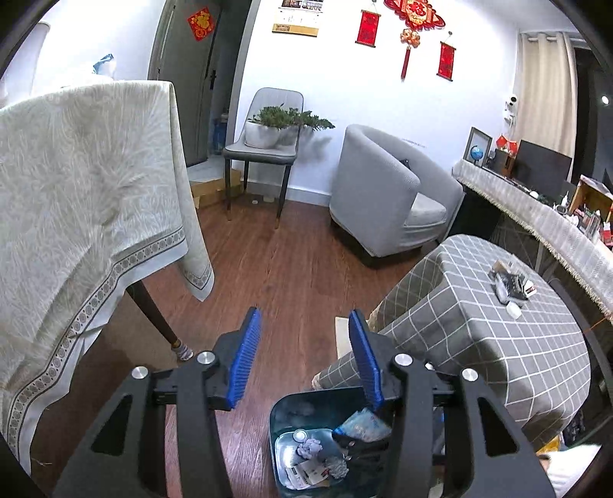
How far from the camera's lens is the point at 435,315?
0.290 metres

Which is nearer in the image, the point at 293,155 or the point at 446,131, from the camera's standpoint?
the point at 293,155

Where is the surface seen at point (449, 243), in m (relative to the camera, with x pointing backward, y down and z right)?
(-0.409, -0.020, 0.290)

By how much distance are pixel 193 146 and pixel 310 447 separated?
8.676 feet

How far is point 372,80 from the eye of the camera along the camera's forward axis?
1.247 meters

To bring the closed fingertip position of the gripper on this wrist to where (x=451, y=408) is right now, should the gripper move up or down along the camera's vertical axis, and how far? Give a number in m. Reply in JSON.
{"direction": "down", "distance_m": 0.023}

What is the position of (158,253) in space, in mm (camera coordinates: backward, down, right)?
(-311, 0, -223)

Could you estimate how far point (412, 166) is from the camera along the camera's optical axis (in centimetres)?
138.2

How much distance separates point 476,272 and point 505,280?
6.4 centimetres

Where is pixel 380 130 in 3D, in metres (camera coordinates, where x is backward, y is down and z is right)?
(-1.362, -0.819, 0.504)

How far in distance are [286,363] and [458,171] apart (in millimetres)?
1797

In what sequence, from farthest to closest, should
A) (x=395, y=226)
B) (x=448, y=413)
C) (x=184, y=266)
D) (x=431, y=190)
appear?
(x=431, y=190), (x=395, y=226), (x=184, y=266), (x=448, y=413)

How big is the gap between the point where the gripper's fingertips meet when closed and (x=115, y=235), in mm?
270

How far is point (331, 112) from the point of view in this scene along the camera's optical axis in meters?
1.403

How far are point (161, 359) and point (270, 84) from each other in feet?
5.504

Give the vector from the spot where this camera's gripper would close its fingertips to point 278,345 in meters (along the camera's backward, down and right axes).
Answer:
(-0.617, 0.274, -0.087)

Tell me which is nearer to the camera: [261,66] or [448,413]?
[448,413]

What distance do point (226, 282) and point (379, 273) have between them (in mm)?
764

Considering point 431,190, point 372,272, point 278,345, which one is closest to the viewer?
point 278,345

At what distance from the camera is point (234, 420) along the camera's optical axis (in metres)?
0.501

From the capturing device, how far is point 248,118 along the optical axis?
1.341 m

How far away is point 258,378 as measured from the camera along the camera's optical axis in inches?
24.80

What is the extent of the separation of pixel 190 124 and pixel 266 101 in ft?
3.819

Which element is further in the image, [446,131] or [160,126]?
[446,131]

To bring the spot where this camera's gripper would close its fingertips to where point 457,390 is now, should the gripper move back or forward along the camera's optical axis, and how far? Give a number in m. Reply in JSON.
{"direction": "back", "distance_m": 0.068}

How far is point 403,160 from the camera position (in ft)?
4.567

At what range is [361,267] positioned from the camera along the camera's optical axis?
1.205 meters
